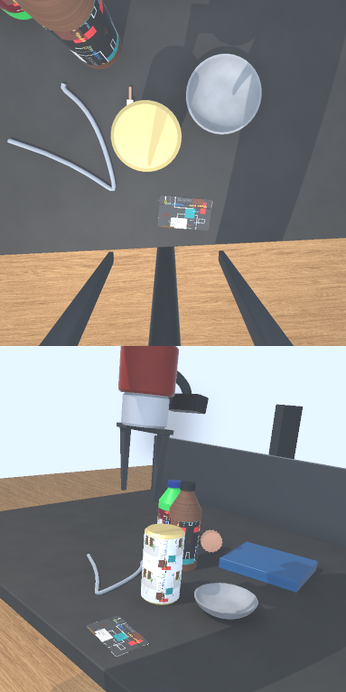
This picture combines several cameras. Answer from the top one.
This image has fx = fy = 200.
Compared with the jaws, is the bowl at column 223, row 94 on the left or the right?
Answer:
Right
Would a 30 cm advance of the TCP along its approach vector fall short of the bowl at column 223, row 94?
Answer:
No
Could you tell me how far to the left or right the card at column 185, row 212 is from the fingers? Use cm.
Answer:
Right: 3.0 cm
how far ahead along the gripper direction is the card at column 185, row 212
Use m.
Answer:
0.192 m
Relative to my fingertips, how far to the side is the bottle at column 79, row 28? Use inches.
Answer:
Left: 3.1 in
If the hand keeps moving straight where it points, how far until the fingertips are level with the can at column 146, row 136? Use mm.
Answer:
67 mm
